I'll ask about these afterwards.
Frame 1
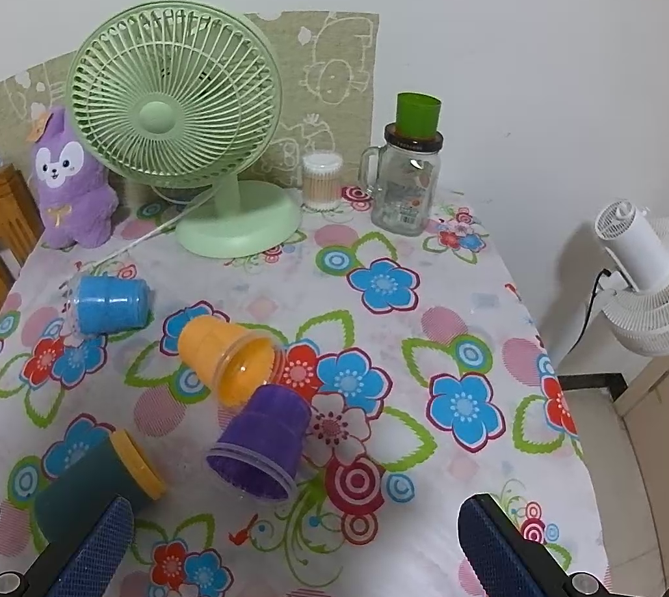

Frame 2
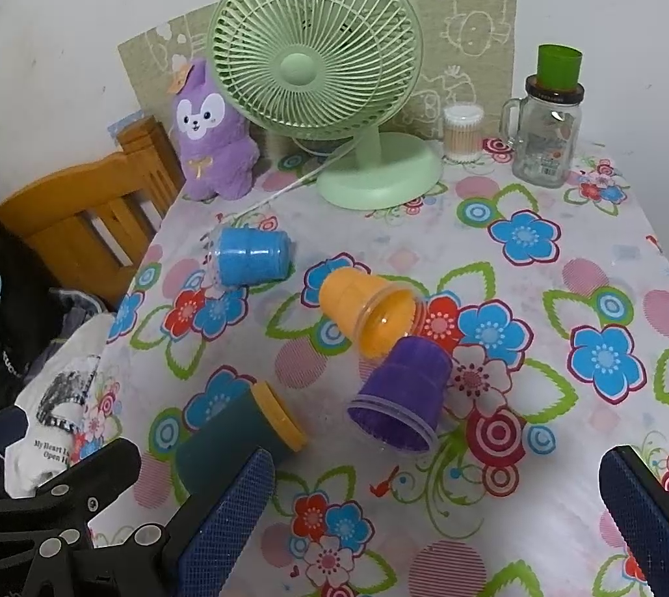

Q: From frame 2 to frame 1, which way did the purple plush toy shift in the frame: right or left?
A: Left
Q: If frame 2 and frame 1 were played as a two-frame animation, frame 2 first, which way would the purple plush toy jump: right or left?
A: Left
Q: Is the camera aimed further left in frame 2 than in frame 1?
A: Yes
